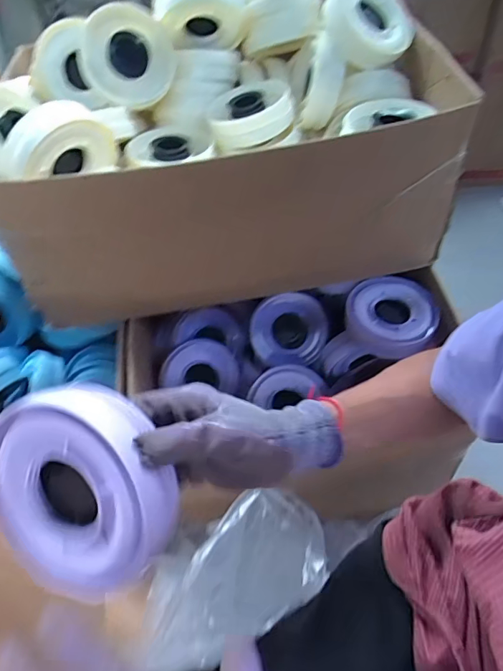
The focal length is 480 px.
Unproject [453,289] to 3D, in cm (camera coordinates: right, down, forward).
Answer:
(63.9, -14.6, 150.4)

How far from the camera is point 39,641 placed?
0.211 m

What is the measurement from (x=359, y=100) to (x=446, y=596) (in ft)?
2.164

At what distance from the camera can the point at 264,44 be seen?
2.557 feet

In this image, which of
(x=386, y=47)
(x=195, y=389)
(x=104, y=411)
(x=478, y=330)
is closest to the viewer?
(x=104, y=411)

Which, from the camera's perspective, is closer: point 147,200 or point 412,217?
point 147,200

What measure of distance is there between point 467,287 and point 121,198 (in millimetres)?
1267

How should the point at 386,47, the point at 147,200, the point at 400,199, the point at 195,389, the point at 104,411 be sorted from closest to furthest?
the point at 104,411, the point at 195,389, the point at 147,200, the point at 400,199, the point at 386,47

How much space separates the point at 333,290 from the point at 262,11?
43.7cm

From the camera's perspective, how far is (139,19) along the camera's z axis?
67.9 centimetres

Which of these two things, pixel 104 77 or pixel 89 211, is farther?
pixel 104 77

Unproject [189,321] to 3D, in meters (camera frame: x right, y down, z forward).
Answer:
(-0.113, -0.026, 0.871)

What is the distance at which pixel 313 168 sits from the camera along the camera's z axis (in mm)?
542

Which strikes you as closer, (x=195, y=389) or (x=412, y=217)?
(x=195, y=389)

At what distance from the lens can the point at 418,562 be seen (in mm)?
434

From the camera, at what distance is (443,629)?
15.02 inches

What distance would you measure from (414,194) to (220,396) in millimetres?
425

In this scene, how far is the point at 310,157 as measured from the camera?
0.529 meters

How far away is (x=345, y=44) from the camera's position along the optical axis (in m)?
0.665

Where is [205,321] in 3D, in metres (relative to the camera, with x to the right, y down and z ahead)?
(-0.085, -0.026, 0.880)

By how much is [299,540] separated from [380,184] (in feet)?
1.388

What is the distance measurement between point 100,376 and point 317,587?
1.613 ft

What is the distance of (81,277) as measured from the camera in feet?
2.002
